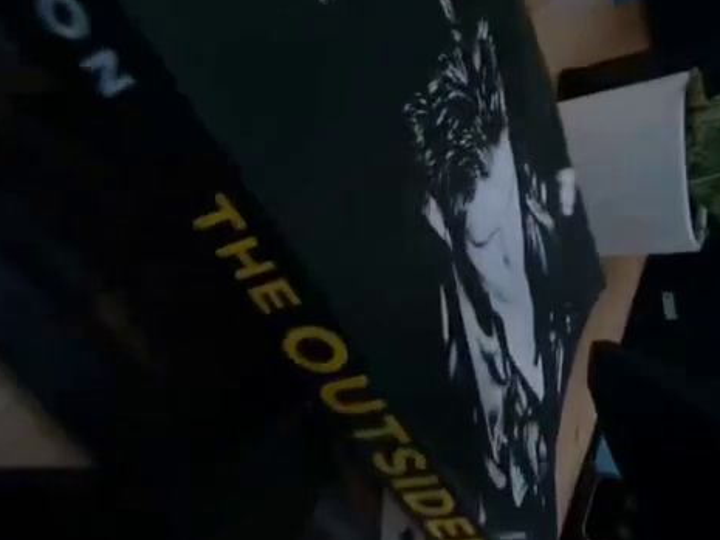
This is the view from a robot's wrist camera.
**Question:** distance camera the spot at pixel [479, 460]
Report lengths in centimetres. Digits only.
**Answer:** 11.2

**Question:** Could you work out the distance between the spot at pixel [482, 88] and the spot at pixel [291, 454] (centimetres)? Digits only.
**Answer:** 11.1

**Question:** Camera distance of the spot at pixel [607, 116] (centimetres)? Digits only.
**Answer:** 21.4

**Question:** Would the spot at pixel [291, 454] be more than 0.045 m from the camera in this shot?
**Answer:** yes

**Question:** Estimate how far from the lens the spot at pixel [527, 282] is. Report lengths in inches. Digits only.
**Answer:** 5.9

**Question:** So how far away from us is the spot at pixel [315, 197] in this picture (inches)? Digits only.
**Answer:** 3.4

